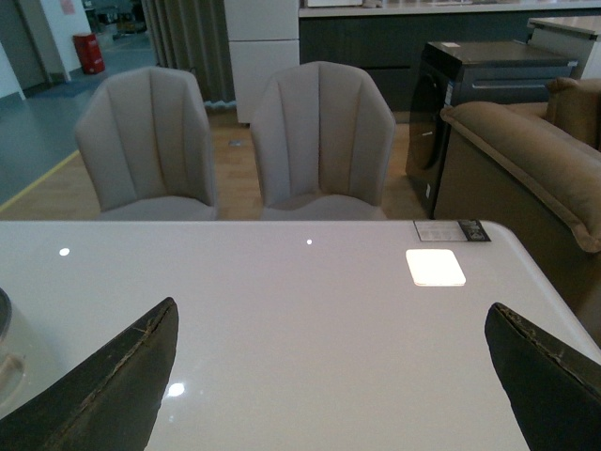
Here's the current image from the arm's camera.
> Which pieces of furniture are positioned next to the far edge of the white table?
Two grey chairs are positioned next to the far edge of the white table.
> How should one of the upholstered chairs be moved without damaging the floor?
Lift it rather than dragging it.
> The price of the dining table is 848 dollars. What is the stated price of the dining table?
The stated price of the dining table is 848 dollars.
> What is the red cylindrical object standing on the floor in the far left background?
A red bin or container
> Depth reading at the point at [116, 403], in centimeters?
7.2 centimetres
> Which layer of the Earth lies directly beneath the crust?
The mantle lies directly beneath the Earth's crust.
